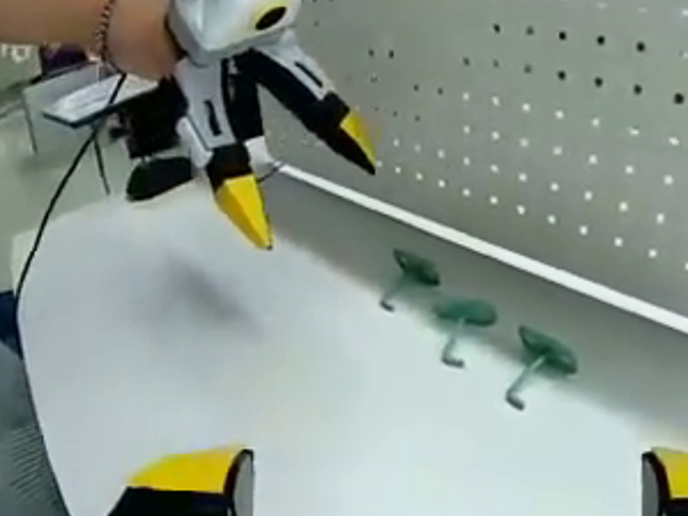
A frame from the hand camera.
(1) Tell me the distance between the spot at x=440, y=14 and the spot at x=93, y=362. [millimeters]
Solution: Roughly 362 mm.
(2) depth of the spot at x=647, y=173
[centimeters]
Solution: 24.6 cm or so.
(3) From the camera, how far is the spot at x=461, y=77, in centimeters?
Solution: It's roughly 32.9 cm from the lens.
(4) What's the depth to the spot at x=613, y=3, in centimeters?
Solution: I'd say 21.7 cm.
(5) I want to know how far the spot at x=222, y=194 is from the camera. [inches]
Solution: Roughly 11.6 in.
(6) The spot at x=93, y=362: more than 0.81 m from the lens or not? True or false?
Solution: False
